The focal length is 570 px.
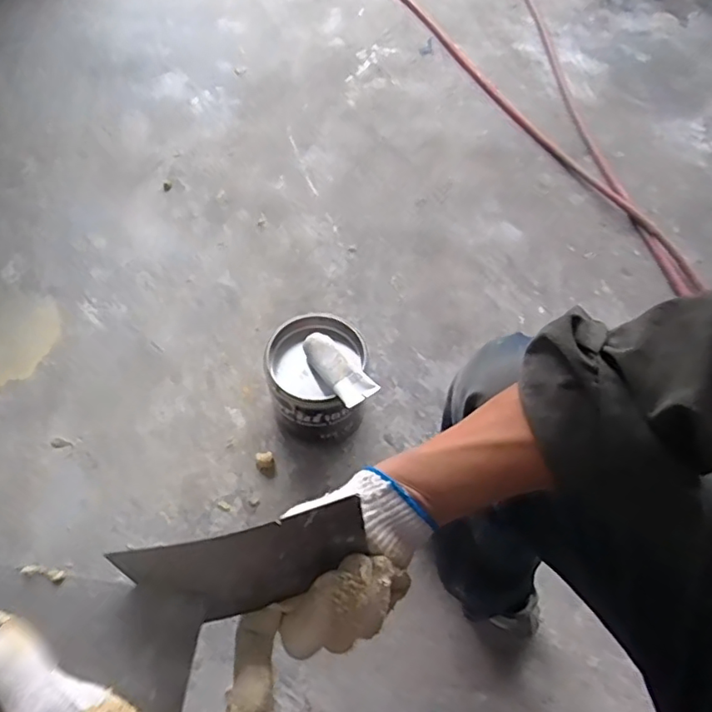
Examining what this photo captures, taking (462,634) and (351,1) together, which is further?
(351,1)

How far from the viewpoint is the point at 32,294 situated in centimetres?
105.4

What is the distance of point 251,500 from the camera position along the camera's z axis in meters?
0.885

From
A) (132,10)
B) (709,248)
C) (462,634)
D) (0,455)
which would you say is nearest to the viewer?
(462,634)

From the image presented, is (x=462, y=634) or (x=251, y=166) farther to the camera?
(x=251, y=166)

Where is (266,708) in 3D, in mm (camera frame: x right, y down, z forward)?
(-50, 194, 311)

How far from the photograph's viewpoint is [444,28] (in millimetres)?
1438

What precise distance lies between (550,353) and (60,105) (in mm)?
1367

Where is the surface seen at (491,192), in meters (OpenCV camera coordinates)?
(0.282, -0.339, 1.215)

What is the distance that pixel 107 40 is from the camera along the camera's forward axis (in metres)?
1.425

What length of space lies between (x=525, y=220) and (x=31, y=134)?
109.6cm

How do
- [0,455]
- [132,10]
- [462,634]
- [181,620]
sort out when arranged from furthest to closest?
[132,10], [0,455], [462,634], [181,620]

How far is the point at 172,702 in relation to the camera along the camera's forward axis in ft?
1.002

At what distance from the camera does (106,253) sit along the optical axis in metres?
1.112

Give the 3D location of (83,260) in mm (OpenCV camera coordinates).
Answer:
(-528, -185, 1100)

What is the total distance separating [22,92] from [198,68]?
40.8 cm

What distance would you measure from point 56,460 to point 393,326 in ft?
2.009

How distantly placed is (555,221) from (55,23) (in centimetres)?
129.4

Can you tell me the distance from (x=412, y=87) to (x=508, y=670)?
1218mm

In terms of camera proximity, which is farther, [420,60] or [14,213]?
[420,60]

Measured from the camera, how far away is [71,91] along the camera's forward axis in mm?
1341

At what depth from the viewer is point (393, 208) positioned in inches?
46.98

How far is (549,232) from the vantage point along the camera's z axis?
1.166 meters
